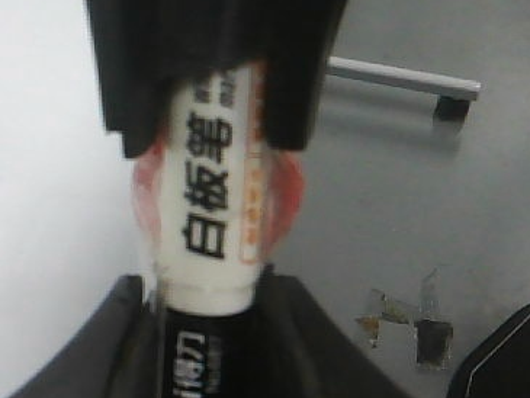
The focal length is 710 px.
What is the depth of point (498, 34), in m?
1.374
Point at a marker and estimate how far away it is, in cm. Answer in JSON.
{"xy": [217, 153], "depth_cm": 9.7}
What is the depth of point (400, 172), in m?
1.229
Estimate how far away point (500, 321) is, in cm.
107.2
